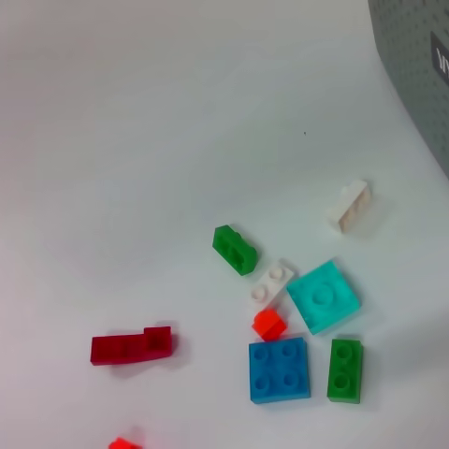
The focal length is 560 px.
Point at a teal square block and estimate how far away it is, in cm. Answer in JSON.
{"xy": [324, 298], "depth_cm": 32.1}
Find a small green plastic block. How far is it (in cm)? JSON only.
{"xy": [230, 245], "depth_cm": 34.8}
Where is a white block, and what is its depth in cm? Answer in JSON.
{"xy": [354, 198], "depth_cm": 34.1}
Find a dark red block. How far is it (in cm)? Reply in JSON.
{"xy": [111, 350], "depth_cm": 33.7}
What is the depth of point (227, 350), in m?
0.331
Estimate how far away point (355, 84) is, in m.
0.401
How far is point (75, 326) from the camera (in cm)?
36.7
